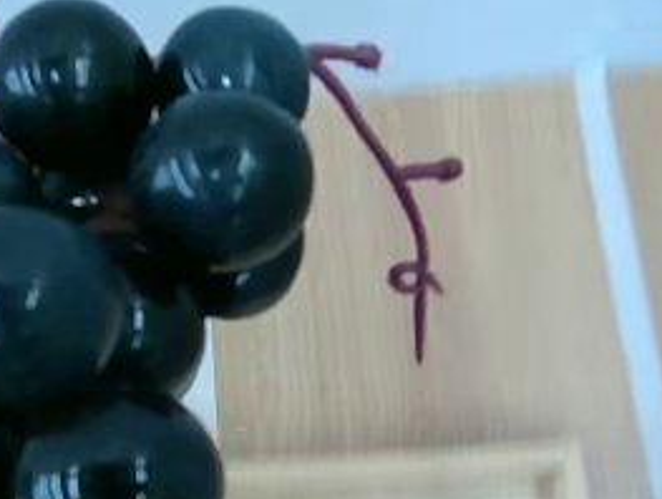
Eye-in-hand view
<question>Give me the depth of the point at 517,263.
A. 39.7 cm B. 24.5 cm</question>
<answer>A.</answer>
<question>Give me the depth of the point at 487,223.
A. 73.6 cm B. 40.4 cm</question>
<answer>B.</answer>
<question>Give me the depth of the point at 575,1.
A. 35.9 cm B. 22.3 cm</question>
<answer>A.</answer>
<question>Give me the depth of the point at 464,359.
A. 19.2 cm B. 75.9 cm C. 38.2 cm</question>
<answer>C.</answer>
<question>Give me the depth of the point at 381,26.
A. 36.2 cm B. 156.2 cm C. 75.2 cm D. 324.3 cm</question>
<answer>A.</answer>
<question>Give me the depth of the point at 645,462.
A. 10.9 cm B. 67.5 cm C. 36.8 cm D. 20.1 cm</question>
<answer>C.</answer>
